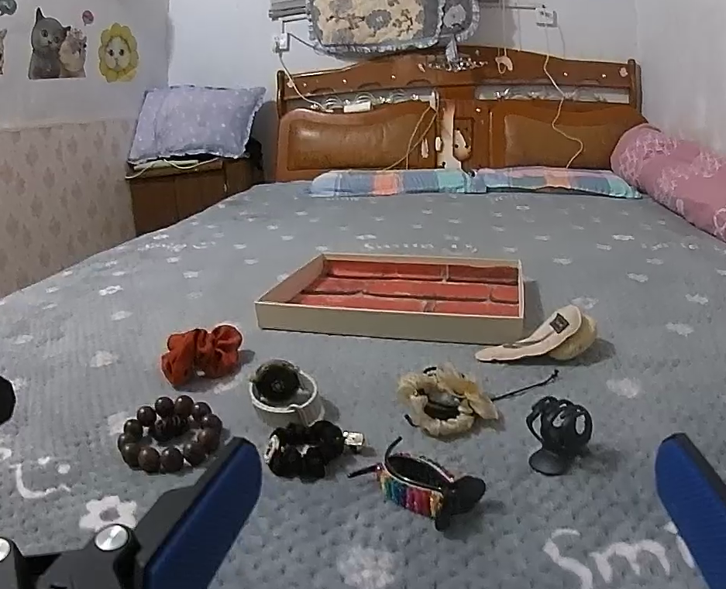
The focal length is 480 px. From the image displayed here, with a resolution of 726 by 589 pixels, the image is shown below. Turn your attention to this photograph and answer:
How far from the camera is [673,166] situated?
1368mm

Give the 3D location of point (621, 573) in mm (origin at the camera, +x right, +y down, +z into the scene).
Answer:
(134, 156, 201)

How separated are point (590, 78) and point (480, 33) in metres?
0.572

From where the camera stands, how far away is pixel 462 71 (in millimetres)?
2053

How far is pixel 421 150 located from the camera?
6.794 feet

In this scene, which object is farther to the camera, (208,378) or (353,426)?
(208,378)

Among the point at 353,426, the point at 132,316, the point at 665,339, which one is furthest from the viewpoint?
the point at 132,316

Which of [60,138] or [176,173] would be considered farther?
[176,173]

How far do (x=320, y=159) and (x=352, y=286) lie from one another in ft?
5.158

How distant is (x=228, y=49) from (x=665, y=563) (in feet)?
8.904

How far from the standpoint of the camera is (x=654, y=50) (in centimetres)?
165.1

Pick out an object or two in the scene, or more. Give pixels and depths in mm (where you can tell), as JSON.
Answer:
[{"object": "rainbow watch band", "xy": [425, 496]}, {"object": "flat box", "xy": [377, 324], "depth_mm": 547}, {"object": "rust scrunchie", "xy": [203, 353], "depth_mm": 475}, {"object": "cream scrunchie", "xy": [447, 398], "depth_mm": 389}, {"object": "beige hair clip", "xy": [544, 341], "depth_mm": 463}, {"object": "wooden bead bracelet", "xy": [170, 434]}]

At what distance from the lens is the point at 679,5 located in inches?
52.41

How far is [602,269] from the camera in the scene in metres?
0.734

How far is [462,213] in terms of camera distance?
4.353ft

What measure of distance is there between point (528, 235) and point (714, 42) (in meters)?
1.085

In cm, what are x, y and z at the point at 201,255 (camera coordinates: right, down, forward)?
(-35.4, -8.2, 99.4)

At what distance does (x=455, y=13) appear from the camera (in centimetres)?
185.9
